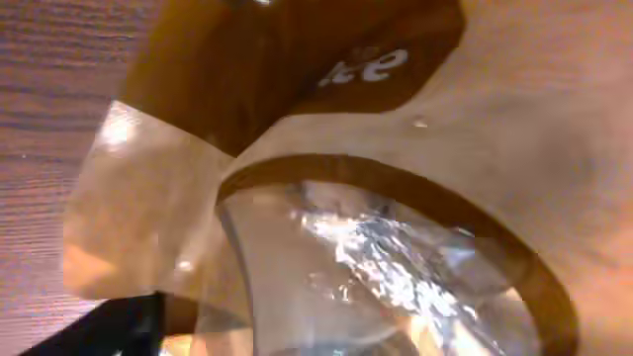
depth of the spot at column 61, row 17
Options: 15.3 cm | 8.7 cm | 4.9 cm
8.7 cm
Distance of the spot at column 15, row 152 from camera < 6 cm?
Options: No | Yes
No
From this vantage point, how far off is the spot at column 206, row 44?
Options: 3.6 cm | 14.0 cm | 8.9 cm | 5.6 cm
8.9 cm
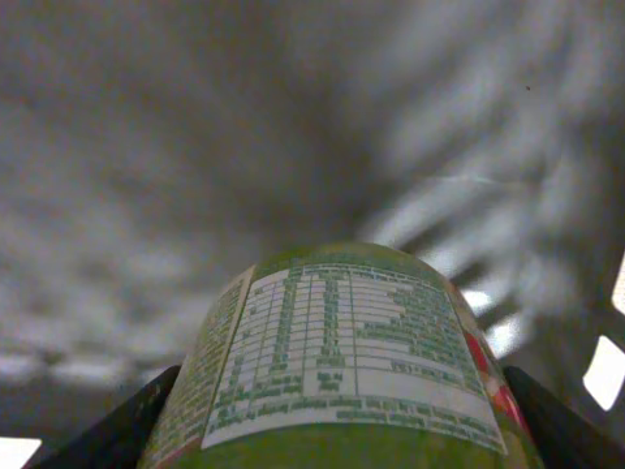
depth of the spot at column 280, row 74
Options: 12.6 cm | 6.7 cm
12.6 cm
Distance of the green can at column 341, row 352 from camera < 3 cm?
Options: Yes | No
No
From this vantage point, how far off is the spot at column 516, row 355?
Options: 3.7 cm | 29.2 cm | 7.4 cm | 14.7 cm
14.7 cm
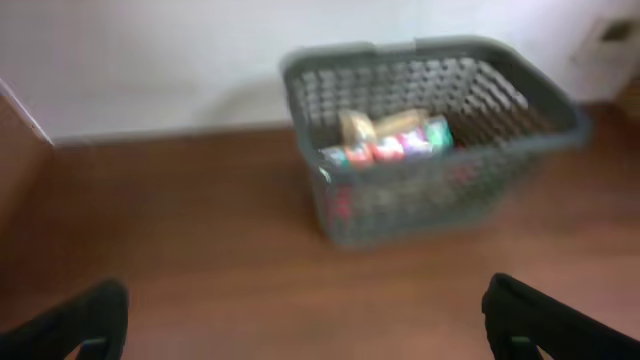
depth of the container at column 400, row 192
Options: 49.1 cm | 27.8 cm
49.1 cm
Distance of the spot at column 459, row 36 from camera < 200 cm?
Options: Yes | No
Yes
From this vantage point, how far off is the spot at column 465, row 220?
Options: 66.5 cm | 93.9 cm
66.5 cm
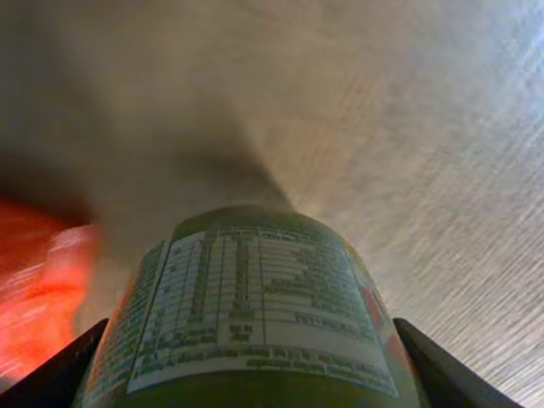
depth of the green bottle at column 252, row 288
Options: 10.5 cm | 4.1 cm | 6.5 cm | 16.9 cm
6.5 cm
Distance of the spot at column 44, row 127 from camera < 7 cm?
Options: No | Yes
No
From this vantage point, how far off is the spot at column 69, row 388?
Options: 9.9 cm | 6.1 cm
6.1 cm
